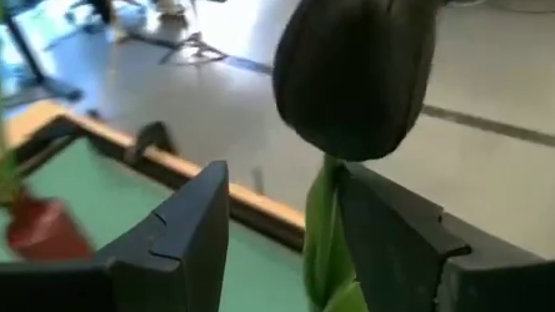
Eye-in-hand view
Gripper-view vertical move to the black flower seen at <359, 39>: up
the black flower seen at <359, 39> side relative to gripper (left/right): right
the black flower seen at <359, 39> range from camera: 0.090 m
